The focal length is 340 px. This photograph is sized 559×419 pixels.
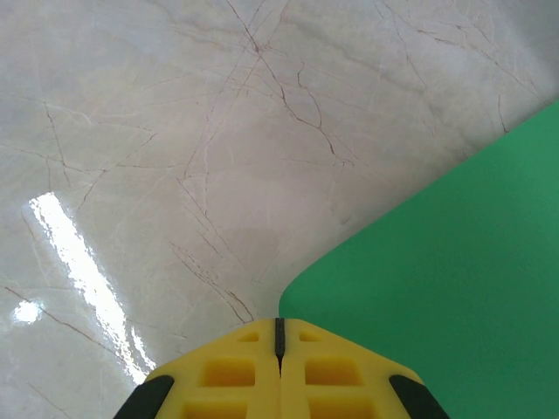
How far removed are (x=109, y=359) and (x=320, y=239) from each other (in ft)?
0.28

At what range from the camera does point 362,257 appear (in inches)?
5.02

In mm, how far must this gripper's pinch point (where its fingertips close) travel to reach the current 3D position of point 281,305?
31

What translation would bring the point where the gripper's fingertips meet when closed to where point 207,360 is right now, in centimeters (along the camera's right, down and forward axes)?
(-1.5, -0.5, -2.3)

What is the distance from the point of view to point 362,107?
0.14 meters

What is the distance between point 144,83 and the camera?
0.13m

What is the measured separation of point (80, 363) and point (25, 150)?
0.256 feet

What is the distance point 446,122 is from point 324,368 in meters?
0.12

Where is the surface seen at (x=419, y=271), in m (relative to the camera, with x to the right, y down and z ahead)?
(0.054, 0.023, 0.128)

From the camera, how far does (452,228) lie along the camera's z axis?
13.2 cm

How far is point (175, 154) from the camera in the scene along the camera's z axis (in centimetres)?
12.8

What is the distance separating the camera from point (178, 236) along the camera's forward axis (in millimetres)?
125

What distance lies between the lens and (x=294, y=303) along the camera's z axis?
123 mm

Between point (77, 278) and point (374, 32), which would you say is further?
point (374, 32)

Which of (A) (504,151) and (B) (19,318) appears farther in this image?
(A) (504,151)

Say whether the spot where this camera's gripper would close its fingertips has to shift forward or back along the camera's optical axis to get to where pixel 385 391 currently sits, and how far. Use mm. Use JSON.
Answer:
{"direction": "back", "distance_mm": 34}

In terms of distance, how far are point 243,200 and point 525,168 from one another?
115mm

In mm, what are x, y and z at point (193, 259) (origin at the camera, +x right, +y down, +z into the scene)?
(-30, 18, 124)

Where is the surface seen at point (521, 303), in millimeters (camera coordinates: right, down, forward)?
(94, 36, 130)

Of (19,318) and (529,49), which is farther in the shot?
(529,49)

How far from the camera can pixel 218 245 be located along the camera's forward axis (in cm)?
12.6

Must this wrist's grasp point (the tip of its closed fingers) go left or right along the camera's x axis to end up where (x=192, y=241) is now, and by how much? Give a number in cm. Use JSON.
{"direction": "left", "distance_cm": 3.2}

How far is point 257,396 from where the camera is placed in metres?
0.06

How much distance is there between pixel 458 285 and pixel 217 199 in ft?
0.32

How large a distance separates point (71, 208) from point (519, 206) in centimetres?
17.1
